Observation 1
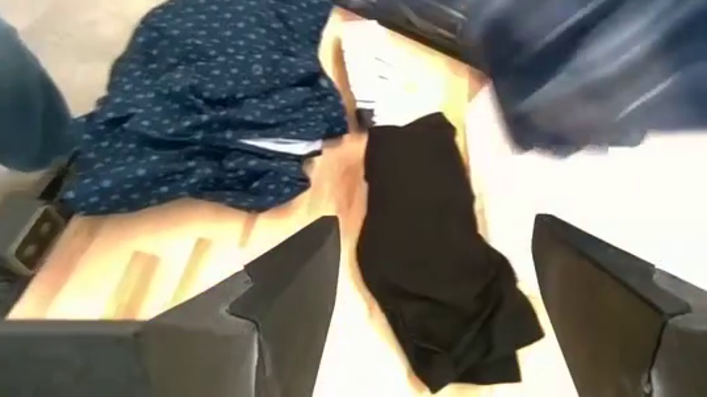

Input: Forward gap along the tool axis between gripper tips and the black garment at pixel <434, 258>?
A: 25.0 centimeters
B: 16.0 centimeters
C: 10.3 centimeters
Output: A: 25.0 centimeters
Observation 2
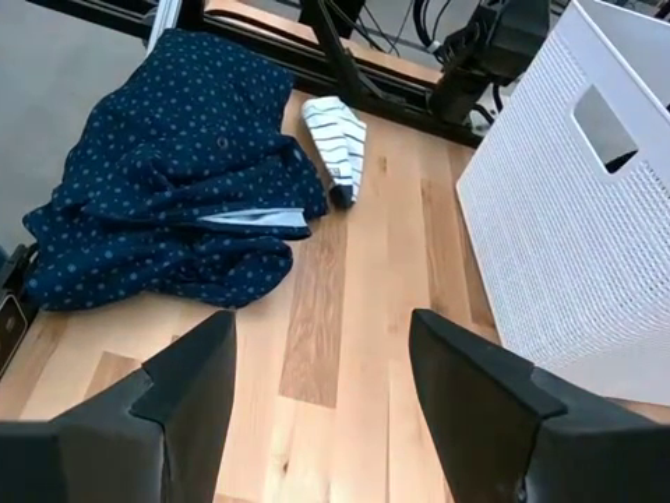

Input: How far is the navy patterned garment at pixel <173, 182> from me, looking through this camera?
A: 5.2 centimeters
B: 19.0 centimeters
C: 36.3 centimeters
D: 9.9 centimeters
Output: C: 36.3 centimeters
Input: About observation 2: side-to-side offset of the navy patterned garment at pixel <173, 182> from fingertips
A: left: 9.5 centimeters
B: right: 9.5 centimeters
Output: A: left: 9.5 centimeters
